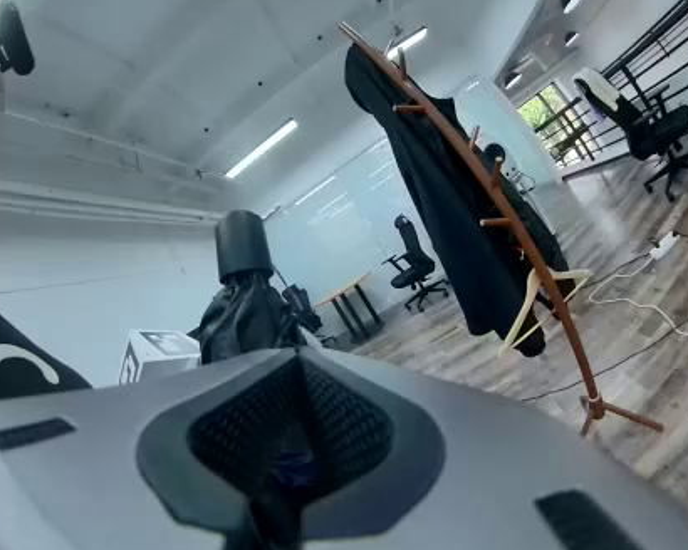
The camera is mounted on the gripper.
[INFO] the point at (307, 24) depth from viewpoint: 7.9 ft
[INFO] depth at the point at (359, 319): 13.2 ft
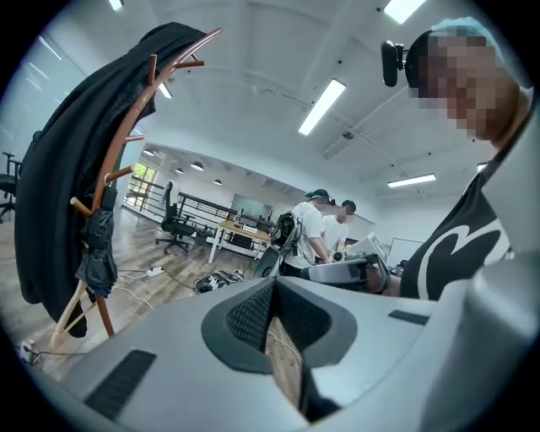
[INFO] the point at (342, 185) depth from viewpoint: 12.5 ft
[INFO] depth at the point at (255, 184): 13.9 ft
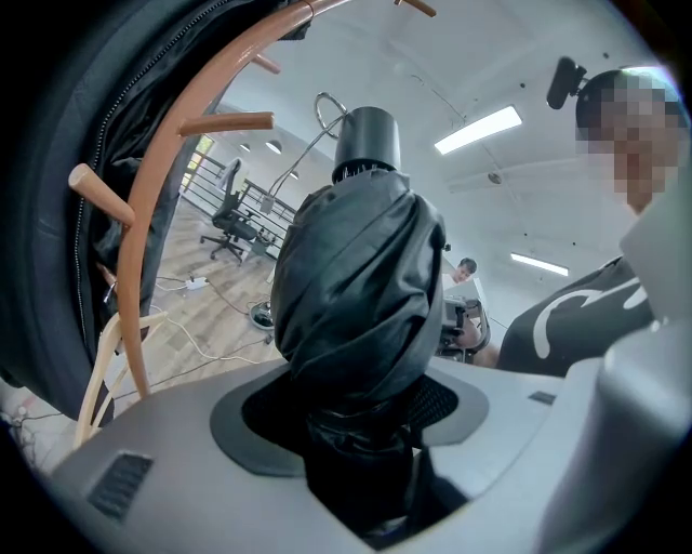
[INFO] the point at (256, 269) depth from viewpoint: 7.7 ft
[INFO] depth at the point at (366, 273): 0.2 ft
